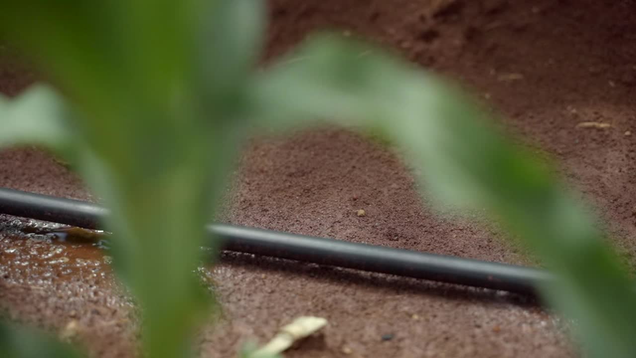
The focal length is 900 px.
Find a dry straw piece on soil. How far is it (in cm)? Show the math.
Position in the image: (291, 335)
Edges: (251, 356), (323, 317)
Apparent size = sqrt((323 - 251)^2 + (356 - 317)^2) = 82 px
True size ≈ 4.7 cm
Depth = focal length * true size / apparent size = 900 * 4.7 / 82 = 51.6 cm
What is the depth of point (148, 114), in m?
0.279
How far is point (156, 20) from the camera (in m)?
0.272
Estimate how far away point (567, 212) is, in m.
0.276
